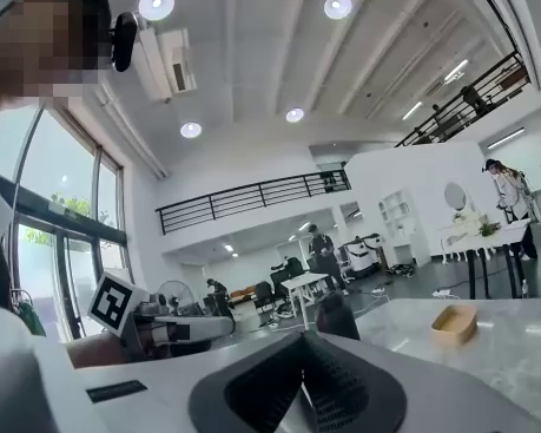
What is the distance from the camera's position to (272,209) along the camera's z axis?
5.210 meters

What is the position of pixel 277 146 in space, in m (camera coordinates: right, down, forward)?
(0.196, -2.387, 6.064)

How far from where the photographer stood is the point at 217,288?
519.3cm

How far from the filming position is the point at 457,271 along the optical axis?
1809mm

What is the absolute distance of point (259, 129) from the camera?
615.9 centimetres

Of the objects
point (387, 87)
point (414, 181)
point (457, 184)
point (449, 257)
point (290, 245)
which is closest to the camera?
point (457, 184)

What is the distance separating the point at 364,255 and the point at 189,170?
5.732 metres

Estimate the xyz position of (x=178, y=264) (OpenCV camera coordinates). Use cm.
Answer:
(-300.8, 146.3, 546.6)

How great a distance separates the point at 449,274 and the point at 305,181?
4698mm

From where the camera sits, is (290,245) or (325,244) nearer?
(325,244)

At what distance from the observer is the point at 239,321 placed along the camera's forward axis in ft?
13.925

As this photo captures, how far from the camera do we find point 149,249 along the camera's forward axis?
3.947m

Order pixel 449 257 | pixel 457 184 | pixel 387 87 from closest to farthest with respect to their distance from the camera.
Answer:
1. pixel 457 184
2. pixel 449 257
3. pixel 387 87

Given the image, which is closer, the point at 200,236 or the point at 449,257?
the point at 449,257

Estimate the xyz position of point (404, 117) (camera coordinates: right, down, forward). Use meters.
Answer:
(5.971, -4.960, 6.524)

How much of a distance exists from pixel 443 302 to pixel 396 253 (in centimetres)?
394.9

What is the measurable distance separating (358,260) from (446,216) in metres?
2.357

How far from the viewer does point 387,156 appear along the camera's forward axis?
3917 mm

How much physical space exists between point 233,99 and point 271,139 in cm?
176.8

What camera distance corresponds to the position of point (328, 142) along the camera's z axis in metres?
6.386

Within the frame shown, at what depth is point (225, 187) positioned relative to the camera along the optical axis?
544.2 centimetres

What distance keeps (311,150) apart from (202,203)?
4.984 metres

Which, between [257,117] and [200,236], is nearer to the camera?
[200,236]
